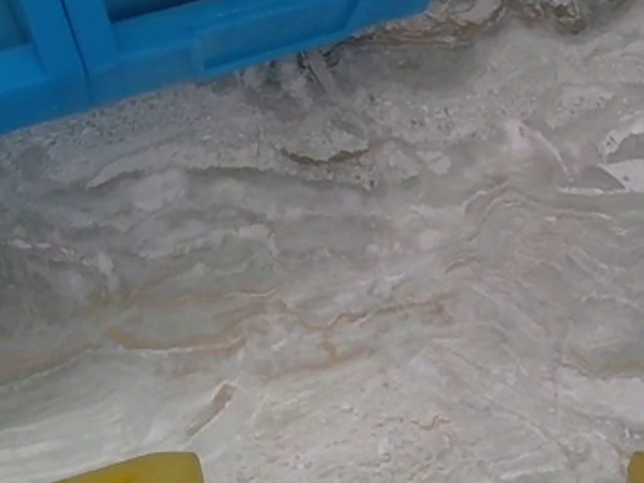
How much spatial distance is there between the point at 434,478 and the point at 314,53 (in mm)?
197

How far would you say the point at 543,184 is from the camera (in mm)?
339

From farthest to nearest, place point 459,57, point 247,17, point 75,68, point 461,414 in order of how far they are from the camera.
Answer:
point 459,57, point 461,414, point 247,17, point 75,68

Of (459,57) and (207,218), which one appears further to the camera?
(459,57)

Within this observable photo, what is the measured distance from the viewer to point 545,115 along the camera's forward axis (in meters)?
0.351

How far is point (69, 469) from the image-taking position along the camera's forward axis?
269mm

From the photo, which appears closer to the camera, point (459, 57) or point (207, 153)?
point (207, 153)

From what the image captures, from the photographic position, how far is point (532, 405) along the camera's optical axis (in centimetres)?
30.7

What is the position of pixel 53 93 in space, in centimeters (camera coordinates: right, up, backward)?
(-9.4, 5.2, -26.2)

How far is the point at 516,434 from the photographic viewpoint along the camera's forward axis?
0.990ft

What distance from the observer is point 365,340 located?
11.88 inches

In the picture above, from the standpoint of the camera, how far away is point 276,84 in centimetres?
32.8

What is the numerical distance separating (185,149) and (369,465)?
0.152 meters

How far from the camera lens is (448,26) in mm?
355

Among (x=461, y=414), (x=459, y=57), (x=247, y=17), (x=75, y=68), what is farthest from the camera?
(x=459, y=57)

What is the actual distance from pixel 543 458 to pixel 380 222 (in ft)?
0.410

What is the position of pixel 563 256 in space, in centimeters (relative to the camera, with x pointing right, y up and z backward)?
(11.5, -0.7, -33.0)

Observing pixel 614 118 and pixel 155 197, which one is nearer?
pixel 155 197

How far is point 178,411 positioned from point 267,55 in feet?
0.486

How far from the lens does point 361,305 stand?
12.04 inches

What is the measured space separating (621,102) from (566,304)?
11.9cm

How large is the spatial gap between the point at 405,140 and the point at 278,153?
6.0 cm

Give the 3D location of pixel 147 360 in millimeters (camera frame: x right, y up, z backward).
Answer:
(-66, -46, -284)
